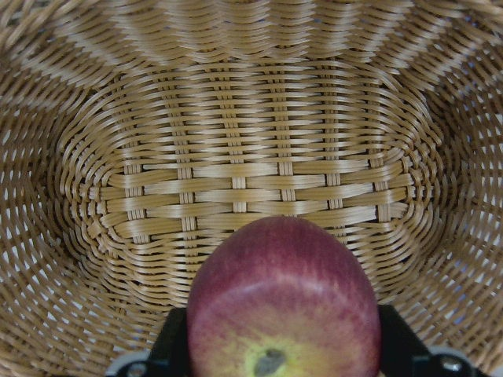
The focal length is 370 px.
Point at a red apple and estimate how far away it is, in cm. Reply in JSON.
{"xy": [281, 305], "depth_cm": 11.5}
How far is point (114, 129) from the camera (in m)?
0.227
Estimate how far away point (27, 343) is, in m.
0.204
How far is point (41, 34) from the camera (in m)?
0.169
